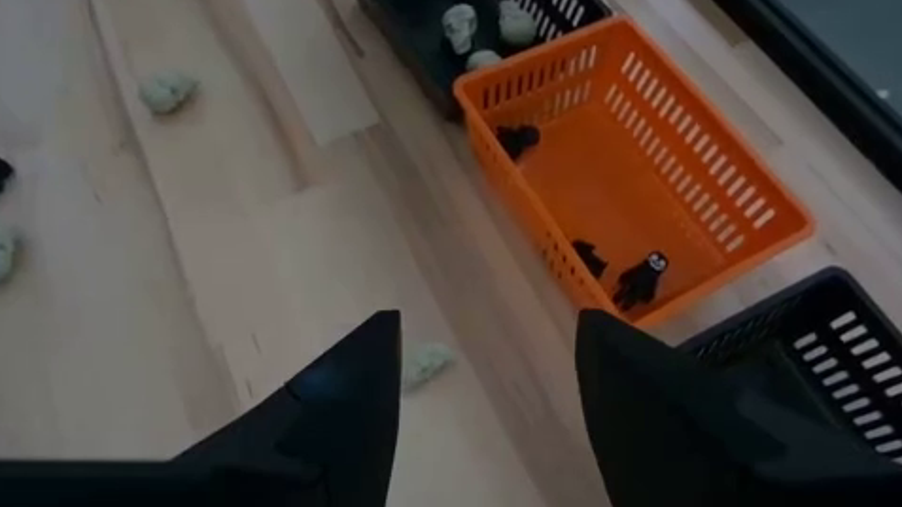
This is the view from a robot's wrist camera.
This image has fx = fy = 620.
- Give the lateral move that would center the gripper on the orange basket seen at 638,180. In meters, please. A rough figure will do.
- 0.11 meters right.
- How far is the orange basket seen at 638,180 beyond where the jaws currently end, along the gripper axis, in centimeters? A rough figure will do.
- 25 centimeters in the pointing direction.
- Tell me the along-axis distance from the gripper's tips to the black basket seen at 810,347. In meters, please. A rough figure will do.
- About 0.16 meters, forward only.
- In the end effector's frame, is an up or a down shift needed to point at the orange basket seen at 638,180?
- Move the gripper down.
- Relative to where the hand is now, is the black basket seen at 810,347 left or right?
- Right, I think.
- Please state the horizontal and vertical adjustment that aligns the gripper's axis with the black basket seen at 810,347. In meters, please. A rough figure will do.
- Move 0.18 meters right and 0.10 meters down.
